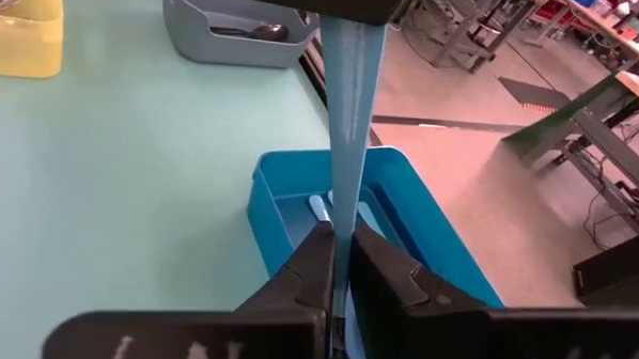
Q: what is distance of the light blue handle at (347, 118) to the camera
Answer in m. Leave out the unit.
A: 0.09
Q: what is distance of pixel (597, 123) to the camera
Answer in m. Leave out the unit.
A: 2.23
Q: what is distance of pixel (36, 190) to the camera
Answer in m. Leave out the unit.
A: 0.27
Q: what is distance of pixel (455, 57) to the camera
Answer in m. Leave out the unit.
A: 3.40
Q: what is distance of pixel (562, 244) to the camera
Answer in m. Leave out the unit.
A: 2.19
